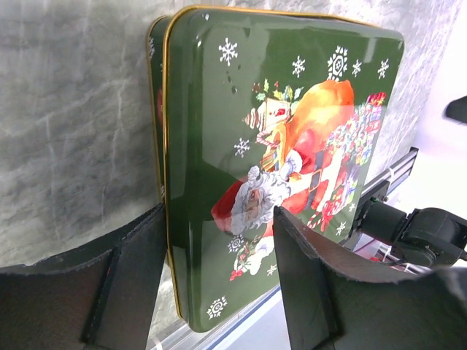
the green tin @ x=271, y=98 L-R distance from jaws:
2.3 cm to the right.
fingertips to the green tin @ x=271, y=98 along approach axis:
2.5 cm.
